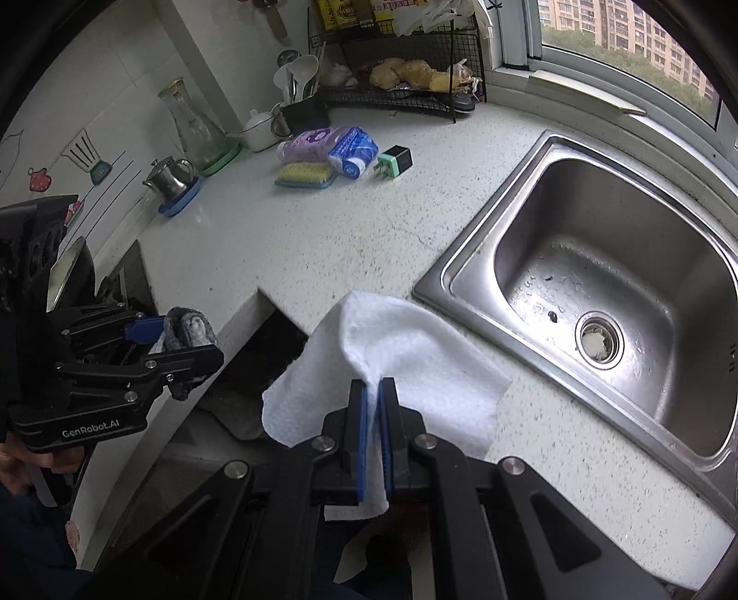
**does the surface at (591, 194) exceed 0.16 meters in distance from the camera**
Yep

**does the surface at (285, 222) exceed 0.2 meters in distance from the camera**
Yep

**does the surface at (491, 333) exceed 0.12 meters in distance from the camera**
Yep

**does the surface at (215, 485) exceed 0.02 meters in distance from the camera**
Yep

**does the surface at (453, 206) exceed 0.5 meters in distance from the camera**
Nope

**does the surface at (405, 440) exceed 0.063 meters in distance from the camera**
Yep

